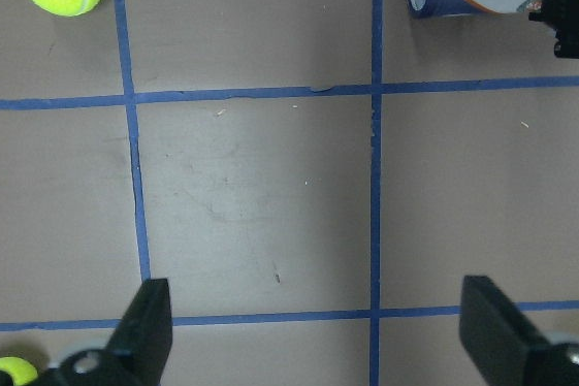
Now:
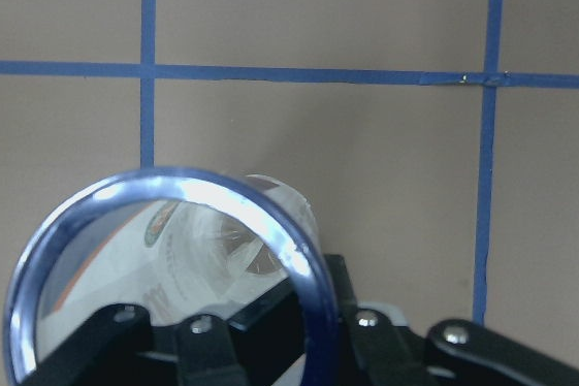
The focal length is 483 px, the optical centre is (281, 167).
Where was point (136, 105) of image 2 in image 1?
out of view
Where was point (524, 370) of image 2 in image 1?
on the gripper
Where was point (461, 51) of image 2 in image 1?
out of view
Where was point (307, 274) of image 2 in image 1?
moved
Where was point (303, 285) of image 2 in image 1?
moved
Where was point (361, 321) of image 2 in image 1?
on the gripper
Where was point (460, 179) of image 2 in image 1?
out of view
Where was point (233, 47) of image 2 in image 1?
out of view
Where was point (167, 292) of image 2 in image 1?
out of view
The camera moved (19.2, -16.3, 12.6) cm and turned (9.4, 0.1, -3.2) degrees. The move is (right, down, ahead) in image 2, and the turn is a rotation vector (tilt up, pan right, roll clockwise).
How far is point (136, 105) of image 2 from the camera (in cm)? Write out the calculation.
In image 1: out of view, so can't triangulate
Depth by eye ≈ 34.1 cm
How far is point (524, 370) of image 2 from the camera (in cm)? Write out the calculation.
In image 1: it moves with the camera, so can't triangulate
Depth by eye ≈ 9.3 cm
